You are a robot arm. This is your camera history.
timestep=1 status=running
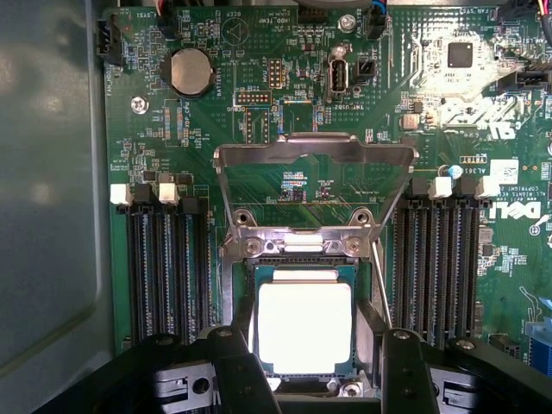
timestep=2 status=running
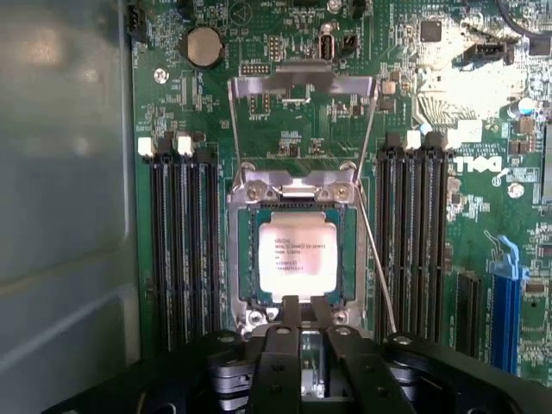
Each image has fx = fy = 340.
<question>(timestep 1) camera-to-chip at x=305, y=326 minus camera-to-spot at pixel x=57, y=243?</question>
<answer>roughly 2.0 cm</answer>
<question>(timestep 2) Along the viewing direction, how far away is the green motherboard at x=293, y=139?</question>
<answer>roughly 18.6 cm</answer>
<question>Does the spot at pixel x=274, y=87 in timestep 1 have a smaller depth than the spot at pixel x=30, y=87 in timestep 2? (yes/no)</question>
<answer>no</answer>
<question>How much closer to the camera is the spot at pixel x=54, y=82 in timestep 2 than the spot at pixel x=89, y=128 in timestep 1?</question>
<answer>2.1 cm</answer>
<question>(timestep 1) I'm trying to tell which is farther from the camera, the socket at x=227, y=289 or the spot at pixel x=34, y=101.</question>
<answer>the socket at x=227, y=289</answer>
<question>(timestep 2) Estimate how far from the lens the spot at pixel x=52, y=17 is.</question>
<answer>roughly 12.4 cm</answer>
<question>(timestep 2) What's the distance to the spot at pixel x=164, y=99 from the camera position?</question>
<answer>roughly 18.6 cm</answer>
